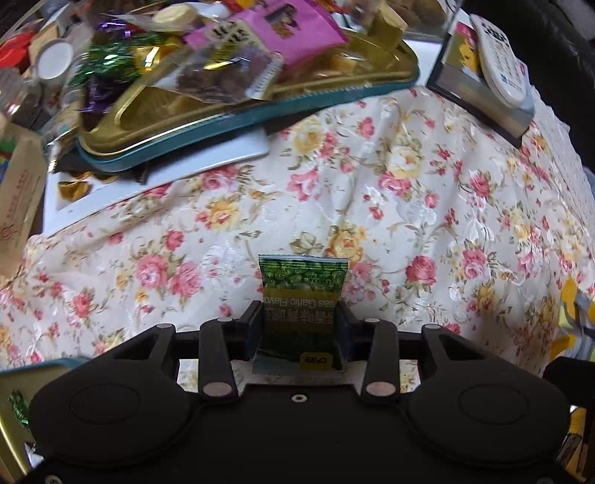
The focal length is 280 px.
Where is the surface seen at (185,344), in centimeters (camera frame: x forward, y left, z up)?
(8.8, 4.1, -3.6)

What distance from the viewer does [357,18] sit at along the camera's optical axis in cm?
18.6

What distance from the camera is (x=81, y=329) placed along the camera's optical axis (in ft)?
0.566

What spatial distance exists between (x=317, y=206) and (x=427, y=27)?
10.96 inches

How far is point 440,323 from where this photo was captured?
181mm

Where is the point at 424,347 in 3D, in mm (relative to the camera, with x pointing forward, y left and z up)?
(83, -42, -36)

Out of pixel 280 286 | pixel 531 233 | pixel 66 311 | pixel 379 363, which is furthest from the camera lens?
pixel 531 233

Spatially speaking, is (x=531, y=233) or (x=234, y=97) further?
(x=531, y=233)

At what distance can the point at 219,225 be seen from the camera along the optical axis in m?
0.194

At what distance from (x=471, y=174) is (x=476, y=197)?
0.90 inches

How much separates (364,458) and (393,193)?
0.185 metres

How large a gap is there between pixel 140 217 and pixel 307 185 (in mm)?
127

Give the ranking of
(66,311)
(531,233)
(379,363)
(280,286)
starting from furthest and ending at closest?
1. (531,233)
2. (66,311)
3. (280,286)
4. (379,363)

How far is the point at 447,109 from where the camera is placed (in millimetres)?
214

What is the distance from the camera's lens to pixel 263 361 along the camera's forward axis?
147mm

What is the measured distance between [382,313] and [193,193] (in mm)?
161

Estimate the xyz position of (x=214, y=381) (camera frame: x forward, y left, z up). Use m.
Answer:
(0.063, 0.022, -0.036)

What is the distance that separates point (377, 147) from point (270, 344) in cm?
15.4

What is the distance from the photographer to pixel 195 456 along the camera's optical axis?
3.9 centimetres

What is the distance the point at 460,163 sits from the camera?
0.649ft

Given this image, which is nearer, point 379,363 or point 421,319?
point 379,363

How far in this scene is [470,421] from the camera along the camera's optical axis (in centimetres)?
4.2
